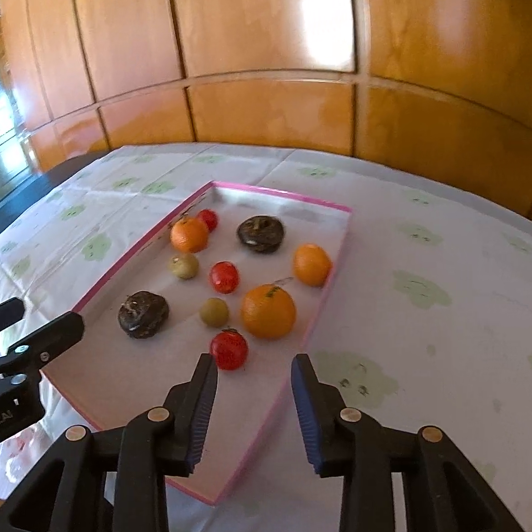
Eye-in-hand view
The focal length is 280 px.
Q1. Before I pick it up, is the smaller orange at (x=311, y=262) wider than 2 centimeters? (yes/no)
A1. yes

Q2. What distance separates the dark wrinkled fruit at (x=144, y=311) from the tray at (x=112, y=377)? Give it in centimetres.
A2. ~6.3 centimeters

